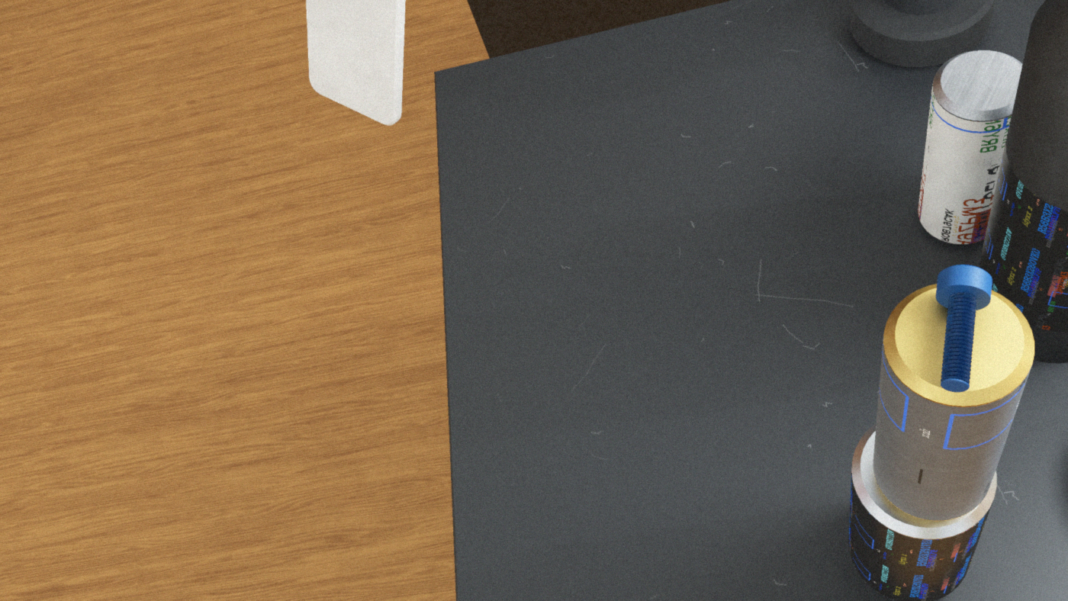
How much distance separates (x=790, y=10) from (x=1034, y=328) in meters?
0.345

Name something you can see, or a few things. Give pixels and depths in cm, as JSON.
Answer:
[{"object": "can", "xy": [966, 143], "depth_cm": 60.6}]

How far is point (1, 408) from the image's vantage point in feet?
5.874

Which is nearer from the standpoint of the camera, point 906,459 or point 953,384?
point 953,384

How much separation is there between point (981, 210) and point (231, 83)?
1714mm

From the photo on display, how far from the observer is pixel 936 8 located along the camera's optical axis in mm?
751

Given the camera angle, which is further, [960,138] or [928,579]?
[960,138]

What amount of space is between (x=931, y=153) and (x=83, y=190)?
178.0cm

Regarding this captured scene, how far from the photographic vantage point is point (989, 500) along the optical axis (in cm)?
49.1

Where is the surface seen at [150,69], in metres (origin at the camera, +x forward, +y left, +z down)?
(2.163, 0.792, -0.478)

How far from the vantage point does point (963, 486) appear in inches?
17.67

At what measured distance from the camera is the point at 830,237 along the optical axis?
722 millimetres

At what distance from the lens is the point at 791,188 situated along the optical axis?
75.0 centimetres

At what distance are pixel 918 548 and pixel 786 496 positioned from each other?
5.38 inches

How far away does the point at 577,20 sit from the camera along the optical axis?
1242mm

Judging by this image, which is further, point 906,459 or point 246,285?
point 246,285

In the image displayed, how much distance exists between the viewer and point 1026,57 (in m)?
0.488

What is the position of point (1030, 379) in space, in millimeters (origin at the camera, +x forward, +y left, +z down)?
(638, -302, 48)
